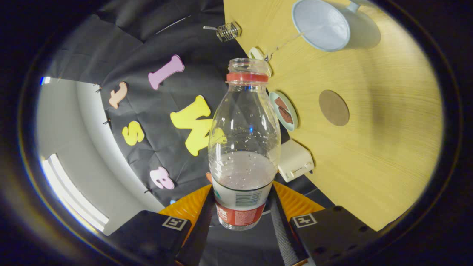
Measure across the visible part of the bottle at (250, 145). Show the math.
Actual span ≈ 5.3 cm
Opposite edges: (209, 140), (279, 149)
Span in the image = √((279 − 209)² + (149 − 140)²) = 71 px
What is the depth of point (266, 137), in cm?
9.4
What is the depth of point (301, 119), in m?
0.555
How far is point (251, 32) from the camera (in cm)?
45.0
